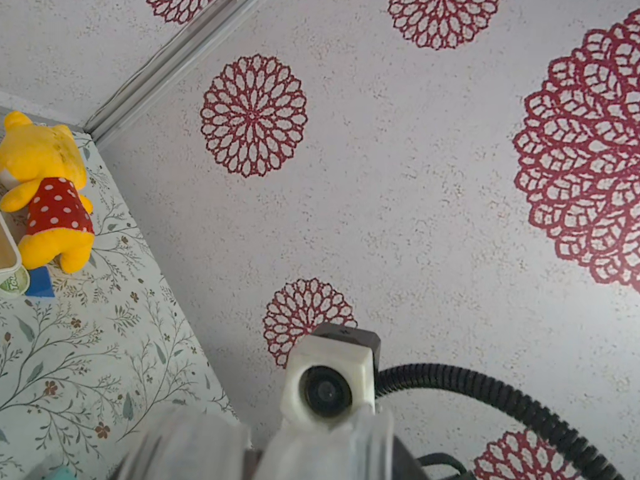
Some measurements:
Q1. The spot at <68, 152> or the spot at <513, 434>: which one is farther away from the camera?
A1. The spot at <513, 434>, by depth.

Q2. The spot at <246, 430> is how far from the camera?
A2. Close to 3.4 inches.

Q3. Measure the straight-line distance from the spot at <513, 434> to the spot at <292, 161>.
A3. About 21.8 inches, straight-line.

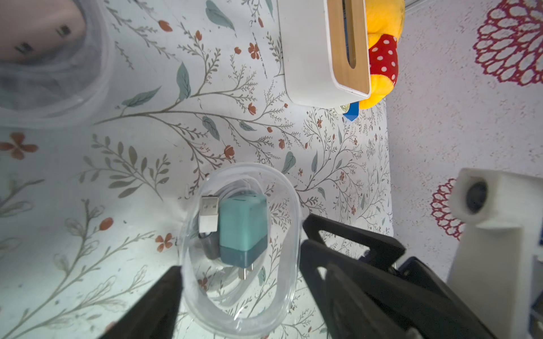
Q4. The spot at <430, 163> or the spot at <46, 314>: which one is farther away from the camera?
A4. The spot at <430, 163>, by depth.

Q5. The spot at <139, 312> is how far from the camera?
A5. Close to 2.6 inches.

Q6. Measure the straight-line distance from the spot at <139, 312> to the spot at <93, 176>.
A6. About 3.3 inches, straight-line.

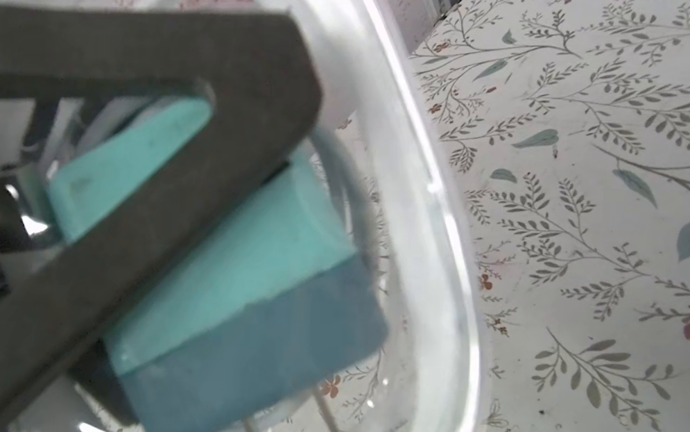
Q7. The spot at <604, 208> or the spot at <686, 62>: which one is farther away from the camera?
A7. The spot at <686, 62>, by depth.

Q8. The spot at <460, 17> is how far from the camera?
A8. Close to 24.6 inches.

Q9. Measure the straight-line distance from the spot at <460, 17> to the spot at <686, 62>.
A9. About 10.0 inches, straight-line.

